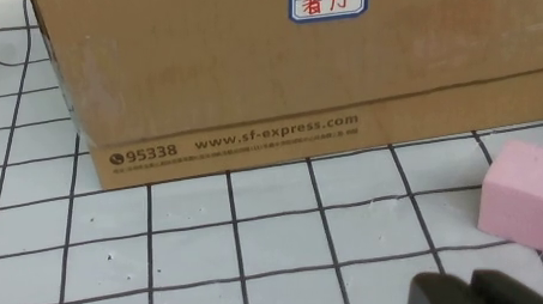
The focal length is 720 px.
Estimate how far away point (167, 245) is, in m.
0.405
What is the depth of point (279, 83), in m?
0.392
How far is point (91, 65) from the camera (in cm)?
37.8
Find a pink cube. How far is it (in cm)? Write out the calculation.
Position in the image: (523, 187)
Edges: (514, 241), (538, 147)
Size in pixels = √((538 - 514)² + (241 - 147)²) = 97 px
Real size ≈ 4.8 cm
Depth = focal length · real size / size in pixels = 720 · 4.8 / 97 = 35.6 cm
